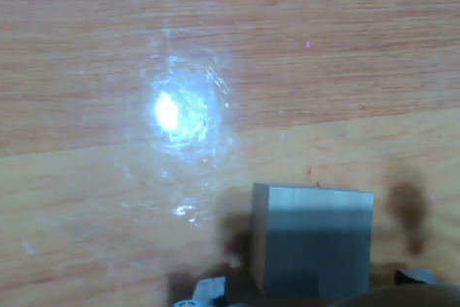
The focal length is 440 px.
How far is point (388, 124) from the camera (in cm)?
30.5
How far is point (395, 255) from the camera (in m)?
0.308
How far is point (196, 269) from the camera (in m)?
0.299
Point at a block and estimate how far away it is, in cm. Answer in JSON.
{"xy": [313, 220], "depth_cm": 24.5}
